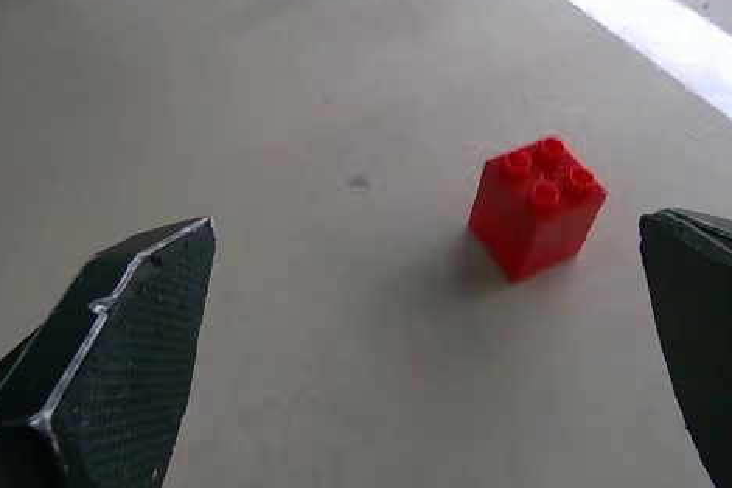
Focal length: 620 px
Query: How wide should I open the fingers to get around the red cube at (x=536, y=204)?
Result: 4.7 cm
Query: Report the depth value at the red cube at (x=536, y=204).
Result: 19.9 cm
